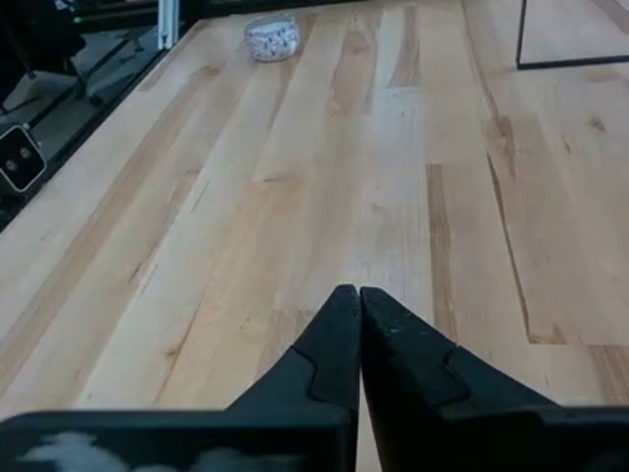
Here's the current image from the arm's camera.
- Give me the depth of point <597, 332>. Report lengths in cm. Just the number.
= 22.7
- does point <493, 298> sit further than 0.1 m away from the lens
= Yes.
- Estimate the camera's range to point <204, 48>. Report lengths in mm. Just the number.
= 617
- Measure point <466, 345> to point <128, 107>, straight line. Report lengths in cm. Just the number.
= 43.8
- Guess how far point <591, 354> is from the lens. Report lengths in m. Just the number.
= 0.219
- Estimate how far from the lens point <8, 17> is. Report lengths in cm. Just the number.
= 298.7
